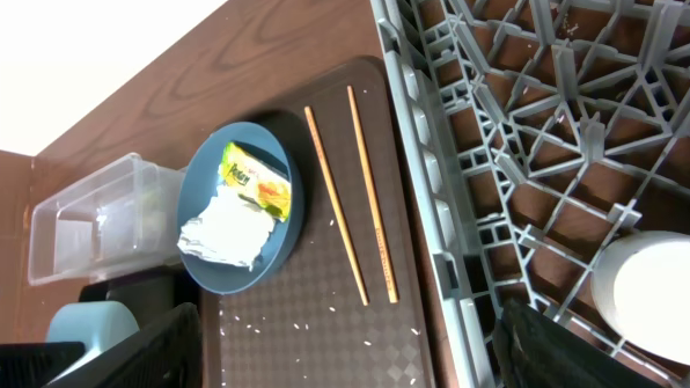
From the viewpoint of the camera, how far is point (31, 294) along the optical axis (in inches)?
32.69

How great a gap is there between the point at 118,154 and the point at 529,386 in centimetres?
79.5

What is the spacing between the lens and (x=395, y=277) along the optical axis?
361mm

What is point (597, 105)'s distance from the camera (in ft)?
0.925

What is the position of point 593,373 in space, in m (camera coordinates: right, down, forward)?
(0.041, 0.029, 0.061)

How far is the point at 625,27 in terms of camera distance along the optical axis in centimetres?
28.5

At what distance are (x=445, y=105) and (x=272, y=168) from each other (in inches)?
8.43

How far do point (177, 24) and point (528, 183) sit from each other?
1.976 feet

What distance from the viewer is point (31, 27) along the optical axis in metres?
0.586

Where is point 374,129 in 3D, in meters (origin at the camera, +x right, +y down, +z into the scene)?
(0.031, -0.069, 0.400)

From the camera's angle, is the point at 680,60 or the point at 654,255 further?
the point at 680,60

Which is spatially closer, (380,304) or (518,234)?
(518,234)

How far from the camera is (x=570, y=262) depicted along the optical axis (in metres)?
0.283

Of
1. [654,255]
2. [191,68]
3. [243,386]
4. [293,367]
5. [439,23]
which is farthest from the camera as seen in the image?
[191,68]

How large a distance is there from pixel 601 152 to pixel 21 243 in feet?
3.844

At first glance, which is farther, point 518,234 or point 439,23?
point 439,23

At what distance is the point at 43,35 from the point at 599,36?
0.768 metres

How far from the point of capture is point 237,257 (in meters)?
0.466

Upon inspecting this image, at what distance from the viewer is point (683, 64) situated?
0.858ft

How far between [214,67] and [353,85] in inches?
10.88

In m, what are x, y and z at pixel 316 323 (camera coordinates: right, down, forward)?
(-0.030, 0.139, 0.402)

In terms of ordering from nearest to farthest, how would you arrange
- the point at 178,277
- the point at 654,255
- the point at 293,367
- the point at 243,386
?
1. the point at 654,255
2. the point at 293,367
3. the point at 243,386
4. the point at 178,277

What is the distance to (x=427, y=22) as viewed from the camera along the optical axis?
380mm
